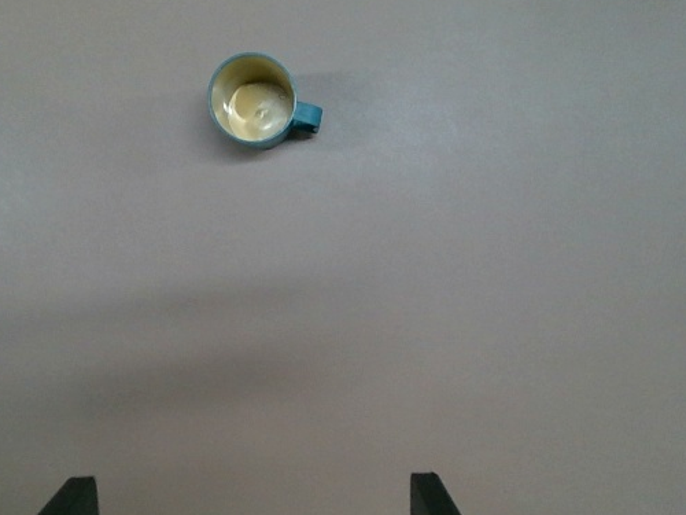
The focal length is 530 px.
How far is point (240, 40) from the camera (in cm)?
57.1
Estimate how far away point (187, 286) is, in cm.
61.8
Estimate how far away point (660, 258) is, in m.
0.588
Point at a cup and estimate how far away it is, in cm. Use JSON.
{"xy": [255, 109], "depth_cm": 58.1}
